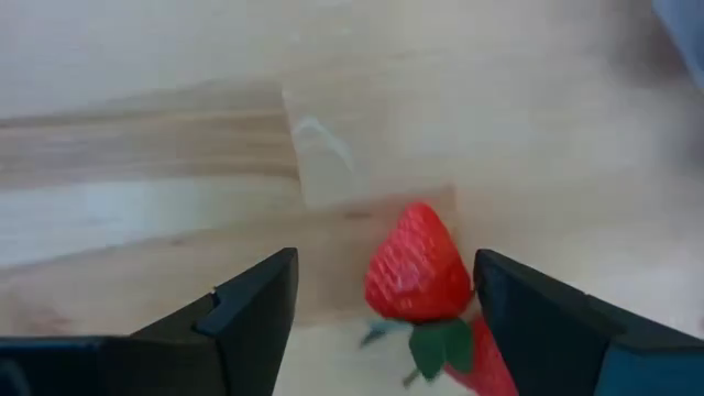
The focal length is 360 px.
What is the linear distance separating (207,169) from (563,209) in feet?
0.432

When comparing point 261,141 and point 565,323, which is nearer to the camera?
point 565,323

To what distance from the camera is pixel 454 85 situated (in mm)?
121

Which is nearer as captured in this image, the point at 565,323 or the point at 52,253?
the point at 565,323

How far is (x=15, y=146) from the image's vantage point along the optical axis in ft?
0.383

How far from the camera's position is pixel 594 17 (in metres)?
0.119

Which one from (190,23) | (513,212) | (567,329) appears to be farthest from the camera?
(513,212)

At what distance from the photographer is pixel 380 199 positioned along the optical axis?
12.8 cm

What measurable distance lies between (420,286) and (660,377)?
2.36 inches

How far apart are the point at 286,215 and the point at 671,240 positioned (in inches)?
5.89

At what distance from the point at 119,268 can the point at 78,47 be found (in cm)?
7.5

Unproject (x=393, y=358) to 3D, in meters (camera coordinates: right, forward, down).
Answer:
(0.016, 0.144, 0.064)

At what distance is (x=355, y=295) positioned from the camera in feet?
0.449

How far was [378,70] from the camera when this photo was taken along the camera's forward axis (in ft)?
0.389

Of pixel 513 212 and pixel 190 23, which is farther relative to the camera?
pixel 513 212

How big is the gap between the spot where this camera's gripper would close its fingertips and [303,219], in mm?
37

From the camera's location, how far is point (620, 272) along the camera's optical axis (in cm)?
14.1

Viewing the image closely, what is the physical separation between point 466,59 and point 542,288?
7.9 centimetres

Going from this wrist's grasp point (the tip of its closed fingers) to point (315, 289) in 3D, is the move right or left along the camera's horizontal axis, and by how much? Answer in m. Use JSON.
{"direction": "left", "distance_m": 0.025}

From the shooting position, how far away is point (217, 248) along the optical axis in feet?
0.418

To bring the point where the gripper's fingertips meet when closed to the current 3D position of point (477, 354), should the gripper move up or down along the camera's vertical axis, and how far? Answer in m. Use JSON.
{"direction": "down", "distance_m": 0.028}

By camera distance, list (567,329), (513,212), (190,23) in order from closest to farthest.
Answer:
(567,329) < (190,23) < (513,212)

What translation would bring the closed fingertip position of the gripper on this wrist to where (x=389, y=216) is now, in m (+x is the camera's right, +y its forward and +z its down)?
(0.003, 0.021, -0.014)

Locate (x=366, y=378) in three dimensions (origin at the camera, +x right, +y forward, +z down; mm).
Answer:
(5, 147, 73)

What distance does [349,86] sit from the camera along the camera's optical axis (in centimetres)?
11.9

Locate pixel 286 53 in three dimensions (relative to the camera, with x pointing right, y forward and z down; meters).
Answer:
(-0.022, 0.116, -0.048)
